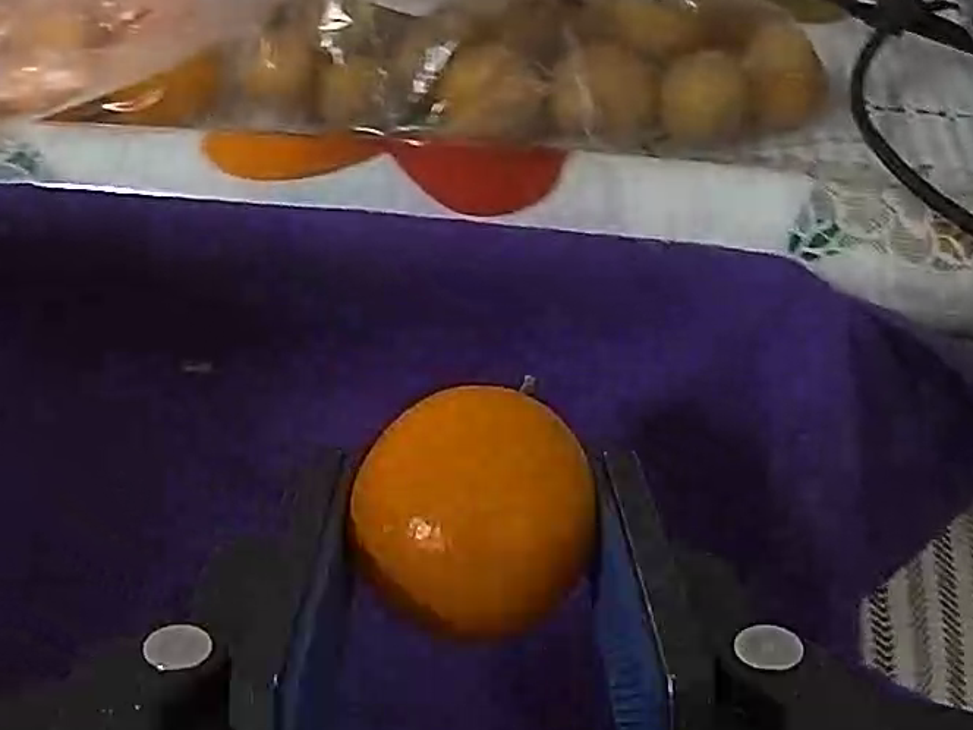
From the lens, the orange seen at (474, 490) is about 10.1 cm away.
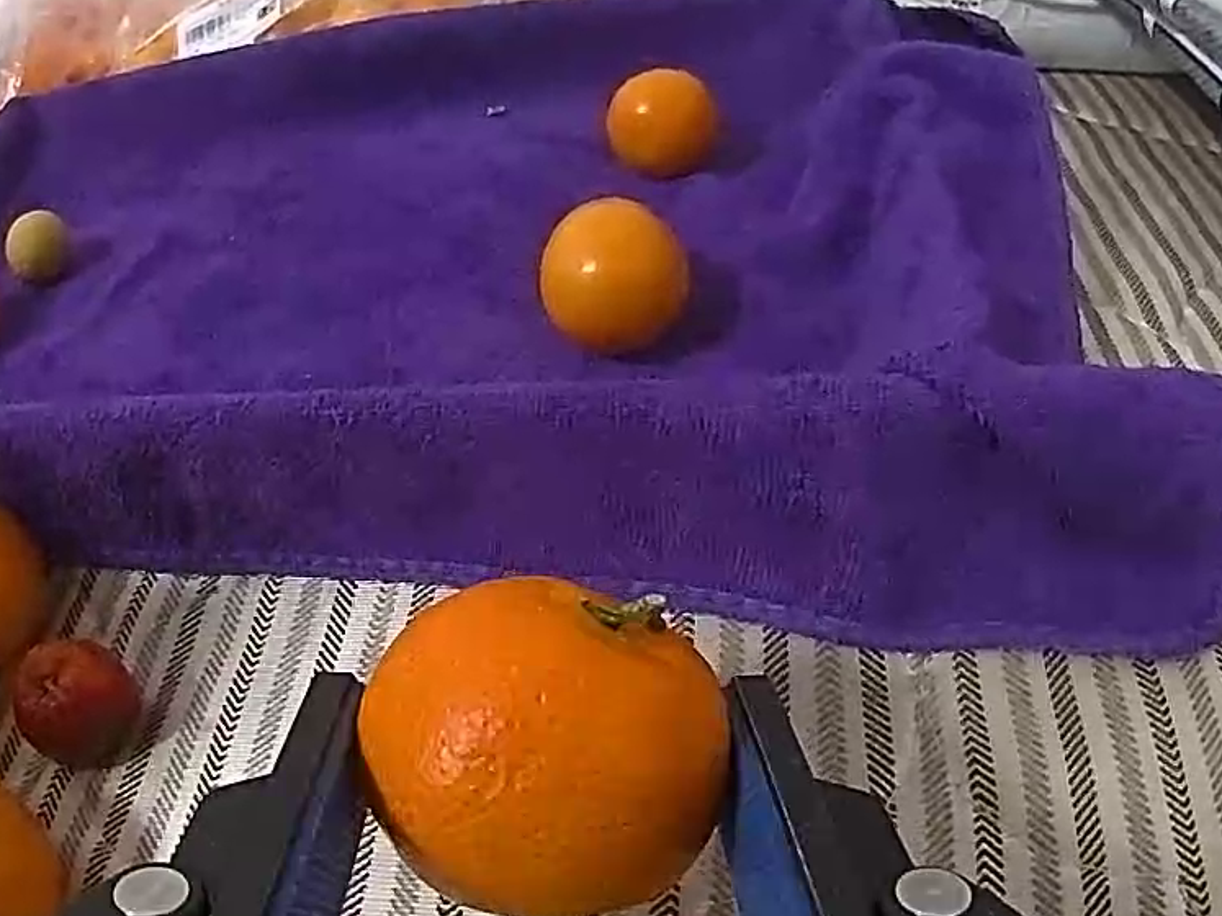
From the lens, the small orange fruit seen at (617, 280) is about 20.1 cm away.
